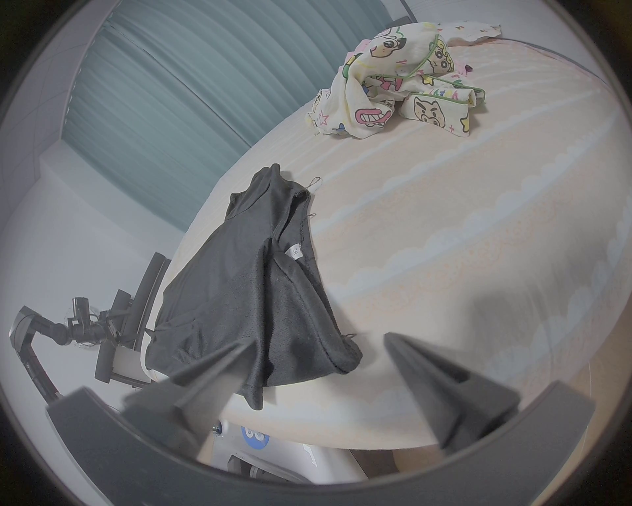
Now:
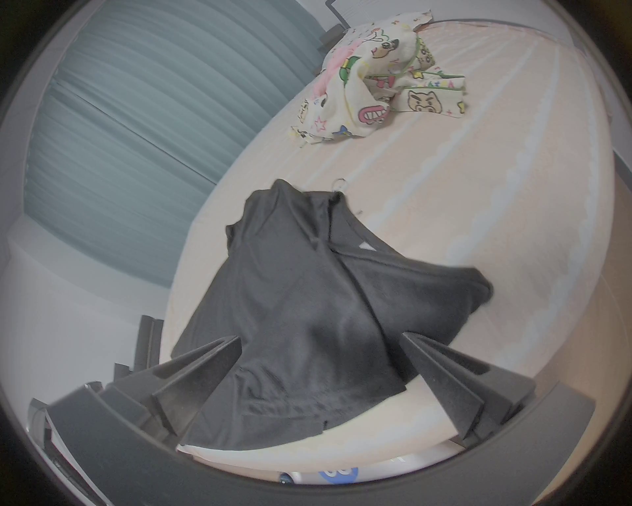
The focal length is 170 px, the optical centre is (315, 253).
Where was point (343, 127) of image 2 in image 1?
[341, 125]
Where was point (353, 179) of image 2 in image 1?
[327, 180]
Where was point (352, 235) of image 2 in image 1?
[297, 233]
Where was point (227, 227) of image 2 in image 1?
[232, 195]
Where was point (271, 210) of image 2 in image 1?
[263, 191]
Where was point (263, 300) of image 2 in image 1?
[228, 266]
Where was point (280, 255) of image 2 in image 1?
[251, 233]
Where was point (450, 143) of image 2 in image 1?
[430, 163]
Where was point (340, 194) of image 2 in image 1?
[306, 193]
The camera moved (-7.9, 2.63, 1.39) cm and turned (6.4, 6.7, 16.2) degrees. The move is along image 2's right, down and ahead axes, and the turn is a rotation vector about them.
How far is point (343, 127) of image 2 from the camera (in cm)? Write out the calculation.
Same point in image 1: (341, 125)
Lens distortion: too large to triangulate
Depth by eye ≈ 22.0 cm
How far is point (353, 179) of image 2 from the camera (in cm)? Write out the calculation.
Same point in image 1: (327, 180)
Lens distortion: small
Corrected for the turn = (327, 180) rotated by (-6.4, -6.7, -16.2) degrees = (290, 203)
Disparity in x = 290 − 353 = -63 px
Pixels from centre = 290 − 315 = -25 px
Depth = (focal length × move right − pixels from centre × move ahead) ÷ disparity = (170 × (-7.9) − (-25) × 1.39) ÷ (-63) = (-1343 − (-34.75)) ÷ (-63) = -1308.25 ÷ (-63) = 20.8 cm
